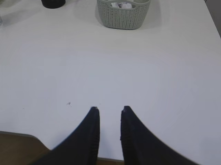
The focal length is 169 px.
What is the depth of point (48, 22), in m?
0.526
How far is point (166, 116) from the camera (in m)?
0.346
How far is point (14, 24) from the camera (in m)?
0.520
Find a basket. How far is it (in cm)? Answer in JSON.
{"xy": [124, 17], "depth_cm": 46.9}
